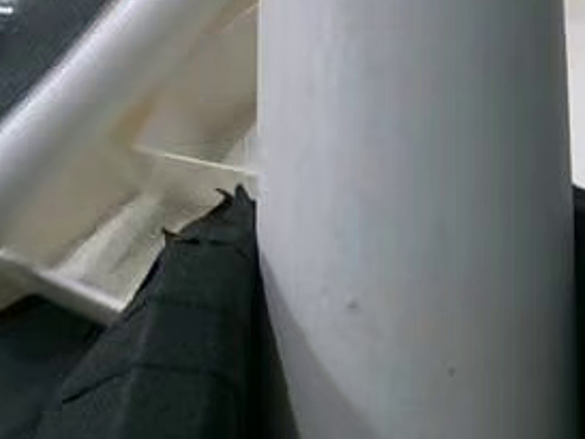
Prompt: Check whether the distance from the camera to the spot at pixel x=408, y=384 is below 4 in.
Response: Yes

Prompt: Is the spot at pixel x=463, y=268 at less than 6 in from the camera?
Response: Yes

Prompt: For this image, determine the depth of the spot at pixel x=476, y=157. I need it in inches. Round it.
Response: 3 in

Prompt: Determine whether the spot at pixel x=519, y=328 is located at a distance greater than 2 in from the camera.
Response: Yes

